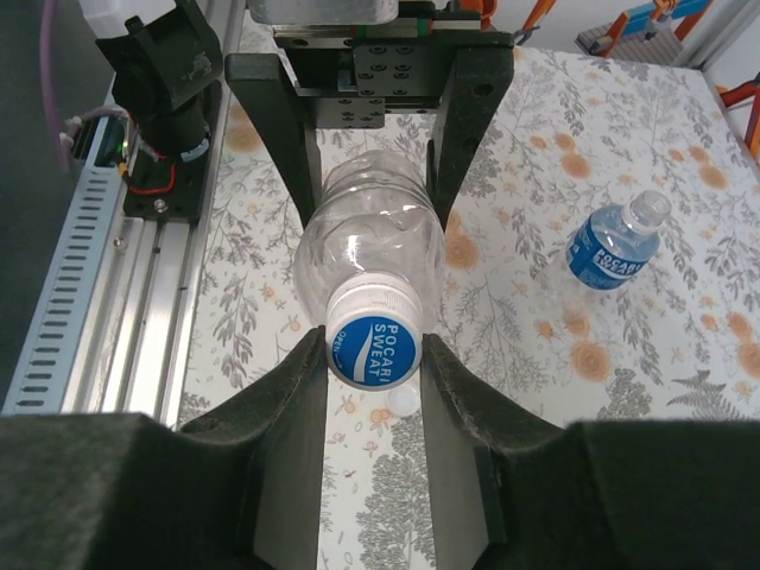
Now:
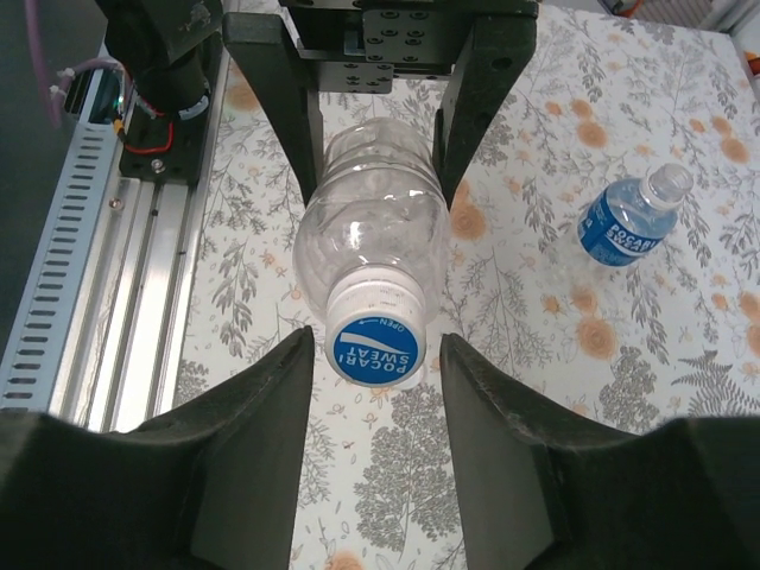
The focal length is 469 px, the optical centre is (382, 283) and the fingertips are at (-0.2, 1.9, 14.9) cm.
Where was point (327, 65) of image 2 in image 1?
[322, 102]
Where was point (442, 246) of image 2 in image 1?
[437, 263]
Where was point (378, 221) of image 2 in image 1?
[374, 233]
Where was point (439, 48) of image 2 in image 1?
[426, 80]
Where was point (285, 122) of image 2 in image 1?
[284, 154]
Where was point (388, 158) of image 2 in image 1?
[383, 180]
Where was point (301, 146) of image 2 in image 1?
[299, 177]
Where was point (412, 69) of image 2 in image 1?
[402, 103]
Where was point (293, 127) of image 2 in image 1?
[292, 158]
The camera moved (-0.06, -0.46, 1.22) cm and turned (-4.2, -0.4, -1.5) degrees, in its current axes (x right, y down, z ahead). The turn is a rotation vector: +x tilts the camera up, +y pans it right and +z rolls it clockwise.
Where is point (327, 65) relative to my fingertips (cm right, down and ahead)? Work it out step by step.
Same point in image 1: (322, 102)
Lens distortion: small
Without the rotation = (322, 102) rotated by (4.2, 0.4, 1.5) degrees = (329, 60)
Shift in y = 60 - 65 = -5 px, too small to triangulate
Estimated depth ~ 21.1 cm
Right of the camera = (x - centre x) * depth / focal length = (327 - 382) * 21.1 / 469 = -2.5 cm
Down from the camera = (y - centre y) * depth / focal length = (65 - 283) * 21.1 / 469 = -9.8 cm
From the fingertips = (right, down, depth) - fingertips = (-2.5, -9.8, 21.1) - (-0.2, 1.9, 14.9) = (-2.3, -11.7, 6.2) cm
Is that point where the fingertips would close? no
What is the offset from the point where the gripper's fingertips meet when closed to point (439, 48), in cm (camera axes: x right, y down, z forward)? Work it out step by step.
Same point in image 1: (426, 80)
Lens distortion: small
Without the rotation = (426, 80) rotated by (4.2, 0.4, 1.5) degrees = (437, 39)
Shift in y = 39 - 48 = -9 px, too small to triangulate
Estimated depth ~ 18.6 cm
Right of the camera = (x - centre x) * depth / focal length = (439 - 382) * 18.6 / 469 = 2.3 cm
Down from the camera = (y - centre y) * depth / focal length = (48 - 283) * 18.6 / 469 = -9.3 cm
From the fingertips = (right, down, depth) - fingertips = (2.3, -9.3, 18.6) - (-0.2, 1.9, 14.9) = (2.5, -11.2, 3.7) cm
Is that point where the fingertips would close? no
